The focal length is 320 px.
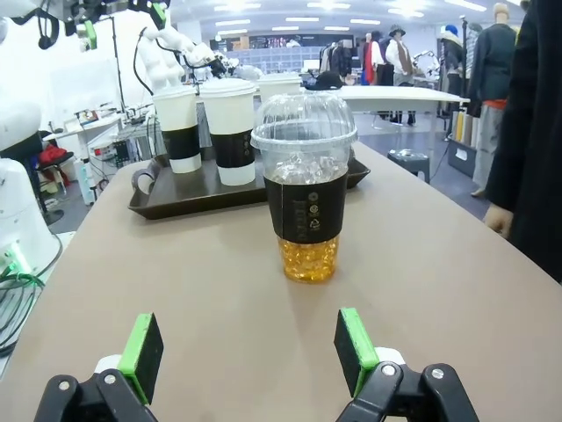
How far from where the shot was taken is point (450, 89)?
11.835 ft

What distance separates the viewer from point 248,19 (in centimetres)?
498.8

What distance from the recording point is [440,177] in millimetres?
2890

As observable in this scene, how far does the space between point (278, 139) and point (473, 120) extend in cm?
315.8

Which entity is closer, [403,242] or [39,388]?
[39,388]

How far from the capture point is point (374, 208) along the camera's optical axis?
44.5 centimetres

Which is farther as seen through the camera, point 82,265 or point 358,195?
point 358,195

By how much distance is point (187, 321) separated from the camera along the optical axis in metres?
0.27

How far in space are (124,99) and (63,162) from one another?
1542mm

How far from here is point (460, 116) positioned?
9.166 feet

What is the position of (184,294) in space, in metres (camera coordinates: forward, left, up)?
(0.308, 0.099, -0.076)

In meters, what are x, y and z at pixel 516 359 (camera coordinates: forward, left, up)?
(0.194, -0.195, -0.116)

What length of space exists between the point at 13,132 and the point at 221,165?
47.0cm

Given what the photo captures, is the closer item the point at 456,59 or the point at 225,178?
the point at 225,178

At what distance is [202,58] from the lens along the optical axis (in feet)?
6.92

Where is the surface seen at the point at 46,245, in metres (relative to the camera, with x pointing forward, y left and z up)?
(0.591, 0.544, -0.060)

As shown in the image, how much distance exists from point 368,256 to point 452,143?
331.0 cm

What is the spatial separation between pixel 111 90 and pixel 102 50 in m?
0.38

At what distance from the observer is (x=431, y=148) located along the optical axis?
7.232 ft

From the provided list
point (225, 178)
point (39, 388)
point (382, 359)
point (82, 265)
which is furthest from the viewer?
point (225, 178)

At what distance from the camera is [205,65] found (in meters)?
2.12

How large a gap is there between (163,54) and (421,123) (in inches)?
166.73

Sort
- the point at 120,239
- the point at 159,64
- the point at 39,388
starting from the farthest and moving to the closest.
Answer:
the point at 159,64 > the point at 120,239 > the point at 39,388
